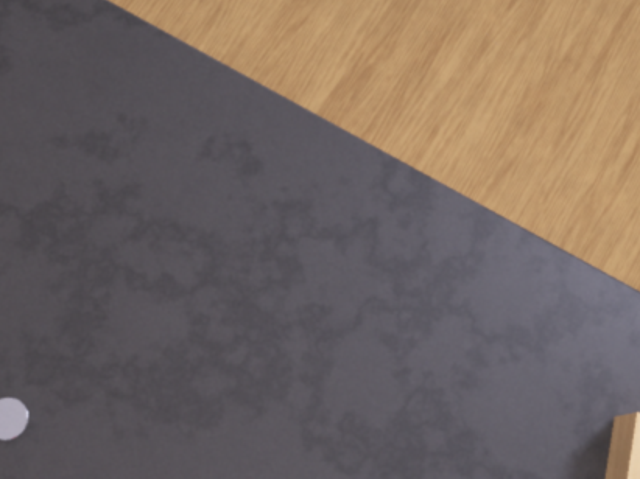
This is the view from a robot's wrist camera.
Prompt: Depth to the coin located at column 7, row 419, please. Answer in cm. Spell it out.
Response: thirty-six centimetres

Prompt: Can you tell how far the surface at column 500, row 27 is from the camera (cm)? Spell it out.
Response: one hundred forty-nine centimetres

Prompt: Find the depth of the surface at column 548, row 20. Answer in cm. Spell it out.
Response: one hundred fifty centimetres

